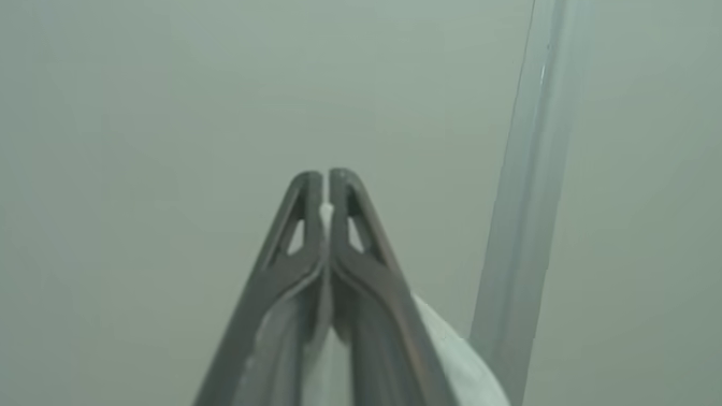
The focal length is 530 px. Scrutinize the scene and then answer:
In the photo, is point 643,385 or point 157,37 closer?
point 157,37

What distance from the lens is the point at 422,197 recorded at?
0.531 metres

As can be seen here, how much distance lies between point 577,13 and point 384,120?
0.261 meters

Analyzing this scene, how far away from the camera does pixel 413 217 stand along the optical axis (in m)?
0.527

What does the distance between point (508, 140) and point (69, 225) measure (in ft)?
1.413

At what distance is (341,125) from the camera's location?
498mm

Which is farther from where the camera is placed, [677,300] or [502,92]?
[677,300]

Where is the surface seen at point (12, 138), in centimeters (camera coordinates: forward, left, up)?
(38.8, 27.8, 5.1)

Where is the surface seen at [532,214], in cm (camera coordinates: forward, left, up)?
(57.6, -17.8, -1.0)

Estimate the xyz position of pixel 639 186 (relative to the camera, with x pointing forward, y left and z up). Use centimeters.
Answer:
(62.7, -31.4, 2.0)

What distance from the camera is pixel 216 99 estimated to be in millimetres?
450

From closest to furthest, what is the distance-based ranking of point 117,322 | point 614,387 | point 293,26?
point 117,322 → point 293,26 → point 614,387

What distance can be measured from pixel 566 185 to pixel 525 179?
50 millimetres

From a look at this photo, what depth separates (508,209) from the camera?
567 millimetres

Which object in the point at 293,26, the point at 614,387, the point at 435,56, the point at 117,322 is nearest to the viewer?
the point at 117,322

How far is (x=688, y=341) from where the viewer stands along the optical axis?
0.653 meters

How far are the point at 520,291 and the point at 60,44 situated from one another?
19.51 inches

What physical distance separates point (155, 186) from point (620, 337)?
518mm

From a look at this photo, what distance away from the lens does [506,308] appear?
0.566m

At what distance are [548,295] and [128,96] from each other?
1.517 ft

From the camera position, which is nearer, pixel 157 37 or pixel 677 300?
pixel 157 37

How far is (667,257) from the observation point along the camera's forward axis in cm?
64.2

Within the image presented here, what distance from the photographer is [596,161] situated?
605 mm
